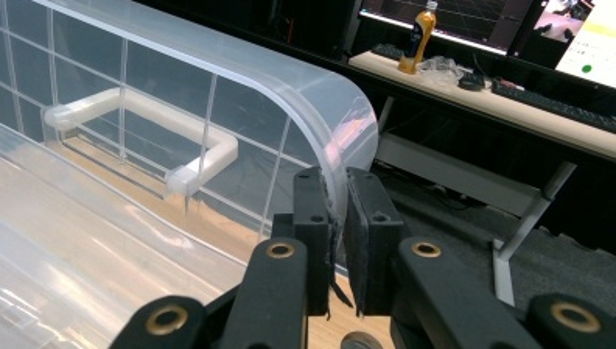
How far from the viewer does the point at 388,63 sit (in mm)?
1194

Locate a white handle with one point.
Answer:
(164, 117)

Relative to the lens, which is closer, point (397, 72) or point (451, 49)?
point (397, 72)

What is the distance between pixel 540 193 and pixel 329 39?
3.827 feet

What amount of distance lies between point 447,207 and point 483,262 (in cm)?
38.4

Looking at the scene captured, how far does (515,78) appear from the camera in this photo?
4.490ft

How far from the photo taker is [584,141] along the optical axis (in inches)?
36.82

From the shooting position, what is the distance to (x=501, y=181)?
148.2cm

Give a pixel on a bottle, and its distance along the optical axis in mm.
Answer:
(419,35), 1082 mm

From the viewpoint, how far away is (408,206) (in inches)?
71.27

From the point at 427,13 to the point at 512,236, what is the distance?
1.058m

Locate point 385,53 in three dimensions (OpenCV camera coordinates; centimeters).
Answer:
(29.1, -45.7, 127.6)

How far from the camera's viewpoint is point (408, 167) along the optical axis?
1620mm

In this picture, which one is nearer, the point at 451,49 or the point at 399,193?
the point at 451,49

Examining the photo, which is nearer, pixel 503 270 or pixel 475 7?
pixel 475 7

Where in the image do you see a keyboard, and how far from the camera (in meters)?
(560,106), 1.180 meters

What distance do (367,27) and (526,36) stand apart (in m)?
0.616

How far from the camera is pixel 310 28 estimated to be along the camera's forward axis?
1.680m

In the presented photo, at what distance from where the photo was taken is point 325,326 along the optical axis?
0.367m

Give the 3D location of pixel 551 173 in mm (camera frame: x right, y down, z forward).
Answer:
(1167, -4, 1618)

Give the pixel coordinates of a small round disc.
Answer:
(363, 346)
